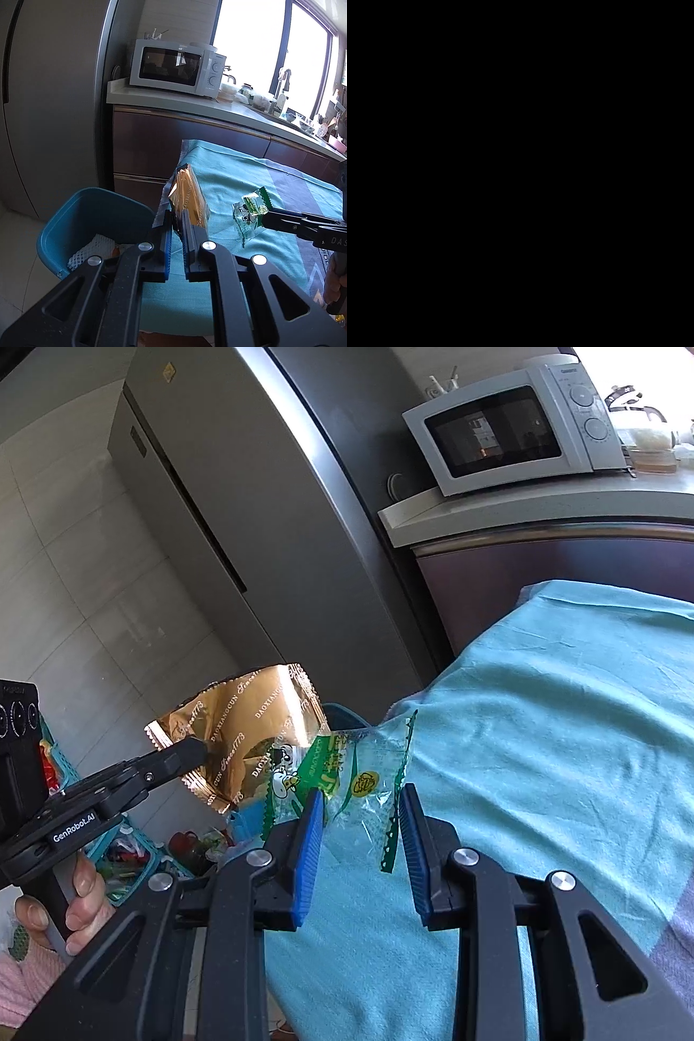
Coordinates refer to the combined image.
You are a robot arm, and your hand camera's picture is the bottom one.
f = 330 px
(1) So how far away from us is point (389, 474) in this picture (mm)? Roughly is fine. Number only.
Solution: 630
(2) What's the camera's distance to point (171, 826) (mm)? Roughly is fine. Number only.
Solution: 1261
(3) Of point (278, 686) and point (160, 690), which sits deeper in the scene?
Solution: point (160, 690)
(4) Which is more close to camera, point (478, 871) or point (577, 718)?
Solution: point (478, 871)
(5) How far into the scene is point (308, 500), counting from the camera (mm)? Roughly is fine. Number only.
Solution: 567
